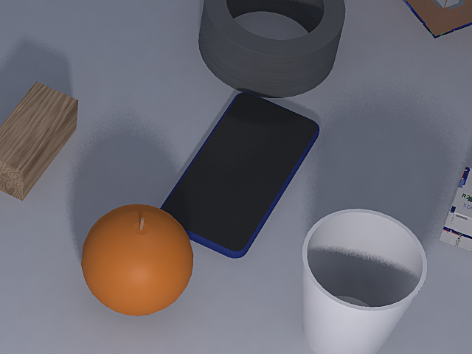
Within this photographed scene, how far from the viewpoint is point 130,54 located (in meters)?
1.390

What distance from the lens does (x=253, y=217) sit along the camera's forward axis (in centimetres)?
129.3

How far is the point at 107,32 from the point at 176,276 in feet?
0.909

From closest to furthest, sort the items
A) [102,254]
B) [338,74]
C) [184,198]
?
[102,254], [184,198], [338,74]

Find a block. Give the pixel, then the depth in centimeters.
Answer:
(34, 137), 128.3 centimeters

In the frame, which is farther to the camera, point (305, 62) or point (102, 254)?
point (305, 62)

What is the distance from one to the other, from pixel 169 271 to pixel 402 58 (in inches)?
12.92

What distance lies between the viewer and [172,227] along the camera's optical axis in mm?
1207

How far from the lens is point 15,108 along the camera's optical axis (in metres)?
1.298

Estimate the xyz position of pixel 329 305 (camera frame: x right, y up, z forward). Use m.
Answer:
(0.061, -0.084, 1.170)

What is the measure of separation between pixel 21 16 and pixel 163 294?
311mm

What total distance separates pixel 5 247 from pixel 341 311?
0.826ft

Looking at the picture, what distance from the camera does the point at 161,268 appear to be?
1191mm

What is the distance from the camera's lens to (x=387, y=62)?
1.418m

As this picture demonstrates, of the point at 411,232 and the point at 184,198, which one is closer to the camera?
the point at 411,232

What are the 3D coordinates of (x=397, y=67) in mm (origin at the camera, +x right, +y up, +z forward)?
(128, 86, 1415)

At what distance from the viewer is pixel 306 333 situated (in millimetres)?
1232

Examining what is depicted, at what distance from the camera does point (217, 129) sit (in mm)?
1342
